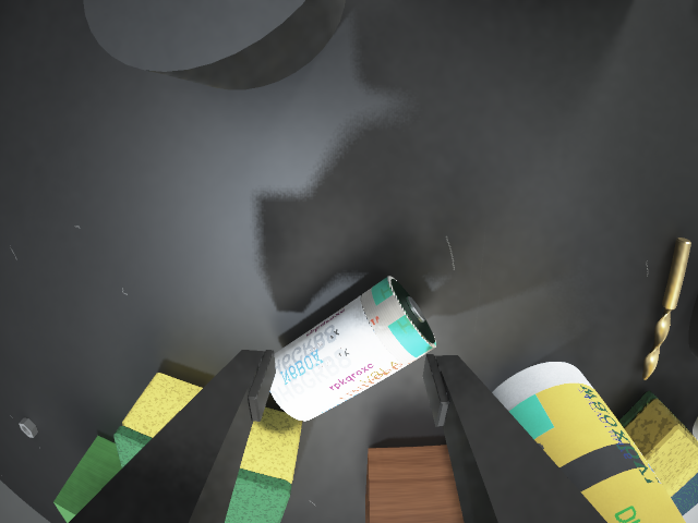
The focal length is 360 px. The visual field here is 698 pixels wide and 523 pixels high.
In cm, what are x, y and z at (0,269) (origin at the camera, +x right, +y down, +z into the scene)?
(-17.6, 0.4, 12.0)

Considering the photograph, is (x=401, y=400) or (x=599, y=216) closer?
(x=599, y=216)

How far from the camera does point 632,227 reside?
108 mm

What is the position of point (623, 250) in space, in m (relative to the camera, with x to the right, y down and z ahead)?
(0.107, -0.004, 0.111)

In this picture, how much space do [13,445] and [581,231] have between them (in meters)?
0.41

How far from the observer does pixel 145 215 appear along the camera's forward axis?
0.11 m

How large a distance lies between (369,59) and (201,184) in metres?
0.07

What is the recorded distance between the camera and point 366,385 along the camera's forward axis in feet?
0.34

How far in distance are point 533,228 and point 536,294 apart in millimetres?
25

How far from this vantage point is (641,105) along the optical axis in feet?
0.30

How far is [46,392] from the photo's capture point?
14.7cm

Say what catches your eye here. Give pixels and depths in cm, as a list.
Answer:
- battery (350, 351): 9.8 cm
- block (411, 486): 12.3 cm
- nut (28, 427): 15.5 cm

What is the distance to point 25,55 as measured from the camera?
86mm

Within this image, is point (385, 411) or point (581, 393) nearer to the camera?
point (581, 393)

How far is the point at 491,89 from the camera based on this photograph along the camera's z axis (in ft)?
0.31

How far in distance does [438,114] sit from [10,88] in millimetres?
174

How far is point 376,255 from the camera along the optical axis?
114 mm
